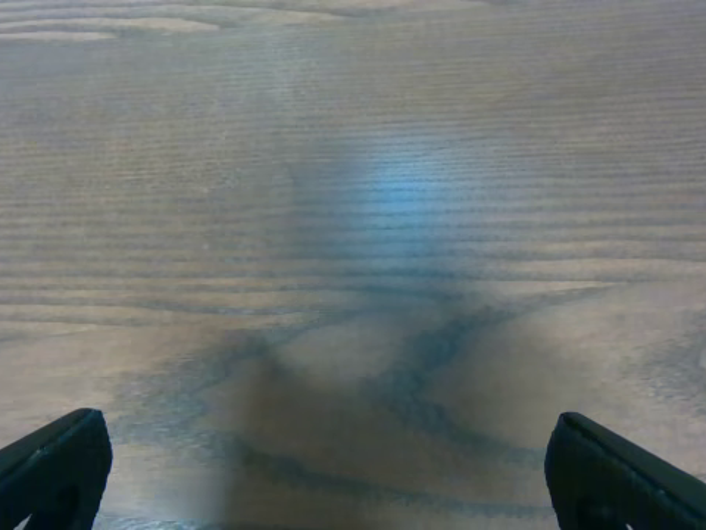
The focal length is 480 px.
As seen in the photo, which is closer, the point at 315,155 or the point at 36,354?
the point at 36,354

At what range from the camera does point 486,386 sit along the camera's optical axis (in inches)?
7.37

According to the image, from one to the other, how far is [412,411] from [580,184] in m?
0.133

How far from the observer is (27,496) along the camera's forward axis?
0.225 feet

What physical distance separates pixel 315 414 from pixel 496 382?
7.1 cm

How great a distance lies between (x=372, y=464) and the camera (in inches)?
6.85

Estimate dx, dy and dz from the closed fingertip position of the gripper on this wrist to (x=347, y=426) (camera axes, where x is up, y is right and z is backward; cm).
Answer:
(-2.7, 0.5, -8.4)

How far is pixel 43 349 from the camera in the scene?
0.189 meters

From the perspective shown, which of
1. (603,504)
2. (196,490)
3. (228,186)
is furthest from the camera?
(228,186)

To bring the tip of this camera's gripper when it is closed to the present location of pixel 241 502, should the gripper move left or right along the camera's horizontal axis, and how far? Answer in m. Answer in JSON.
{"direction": "left", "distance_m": 0.033}

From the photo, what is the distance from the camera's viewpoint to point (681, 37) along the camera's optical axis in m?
0.273

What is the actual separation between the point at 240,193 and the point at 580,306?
157 millimetres

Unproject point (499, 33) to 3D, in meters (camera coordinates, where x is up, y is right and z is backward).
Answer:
(0.131, 0.082, -0.273)

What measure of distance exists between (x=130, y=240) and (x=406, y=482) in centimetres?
15.5

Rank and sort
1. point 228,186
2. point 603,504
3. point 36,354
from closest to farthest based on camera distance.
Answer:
point 603,504 < point 36,354 < point 228,186

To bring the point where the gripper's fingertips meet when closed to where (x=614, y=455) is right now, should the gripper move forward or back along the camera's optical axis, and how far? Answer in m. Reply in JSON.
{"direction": "back", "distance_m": 0.019}

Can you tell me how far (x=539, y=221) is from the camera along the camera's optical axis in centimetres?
21.9

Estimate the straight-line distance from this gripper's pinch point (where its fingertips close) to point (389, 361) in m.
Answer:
0.098

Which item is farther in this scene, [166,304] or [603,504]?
[166,304]

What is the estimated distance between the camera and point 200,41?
0.883 ft

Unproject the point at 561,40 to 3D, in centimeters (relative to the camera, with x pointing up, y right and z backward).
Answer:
(12.5, 11.5, -27.1)

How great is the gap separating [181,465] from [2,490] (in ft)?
0.386

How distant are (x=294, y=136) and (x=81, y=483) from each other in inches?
7.43

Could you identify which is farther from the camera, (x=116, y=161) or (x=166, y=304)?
(x=116, y=161)

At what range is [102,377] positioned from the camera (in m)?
0.185

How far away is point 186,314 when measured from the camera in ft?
0.648

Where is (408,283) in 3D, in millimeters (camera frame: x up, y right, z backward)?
(-8, 23, -205)
